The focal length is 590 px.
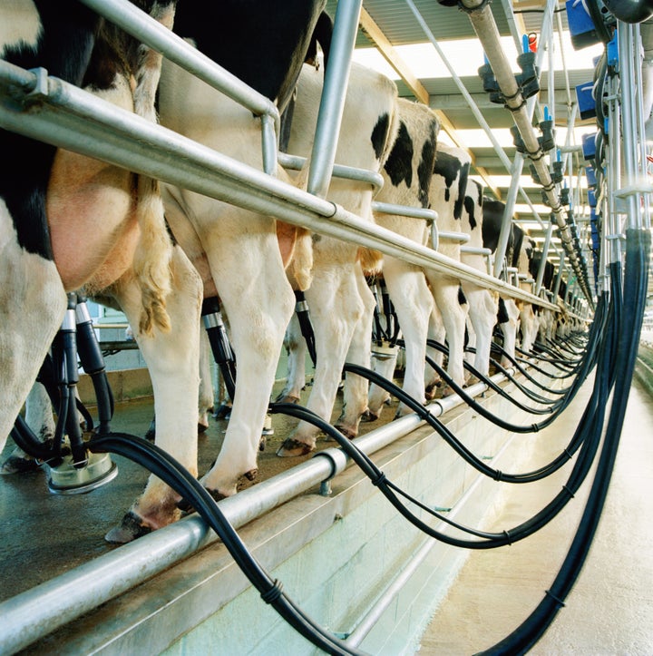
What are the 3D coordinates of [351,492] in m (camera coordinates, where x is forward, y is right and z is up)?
(1.43, 0.06, -0.40)

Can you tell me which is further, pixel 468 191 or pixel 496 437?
pixel 468 191

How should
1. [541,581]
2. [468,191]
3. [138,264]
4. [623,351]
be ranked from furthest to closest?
1. [468,191]
2. [541,581]
3. [623,351]
4. [138,264]

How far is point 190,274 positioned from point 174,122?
0.35 m

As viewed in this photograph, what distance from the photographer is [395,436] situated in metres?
1.86

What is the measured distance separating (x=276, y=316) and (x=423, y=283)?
1.80 meters

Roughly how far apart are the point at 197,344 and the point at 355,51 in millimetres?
5555

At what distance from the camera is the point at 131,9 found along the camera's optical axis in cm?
72

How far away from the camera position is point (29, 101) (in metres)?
0.55

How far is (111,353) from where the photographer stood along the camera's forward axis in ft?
11.1

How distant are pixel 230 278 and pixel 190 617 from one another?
76 centimetres

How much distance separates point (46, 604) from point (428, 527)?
3.22ft

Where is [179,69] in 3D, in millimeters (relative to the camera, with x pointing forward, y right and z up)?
(1357, -341, 598)

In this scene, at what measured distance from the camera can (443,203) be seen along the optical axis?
407 centimetres

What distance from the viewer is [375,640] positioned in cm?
158

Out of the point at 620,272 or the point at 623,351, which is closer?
the point at 623,351

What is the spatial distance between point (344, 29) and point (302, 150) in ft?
3.35

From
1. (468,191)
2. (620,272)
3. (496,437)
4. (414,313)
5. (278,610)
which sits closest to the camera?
(278,610)

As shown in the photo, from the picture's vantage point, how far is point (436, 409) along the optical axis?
243cm

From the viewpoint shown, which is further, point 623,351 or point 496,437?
point 496,437

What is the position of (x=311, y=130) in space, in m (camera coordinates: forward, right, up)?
(2.14, -0.05, 0.72)

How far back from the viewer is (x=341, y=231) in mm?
1171

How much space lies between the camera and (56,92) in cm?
55
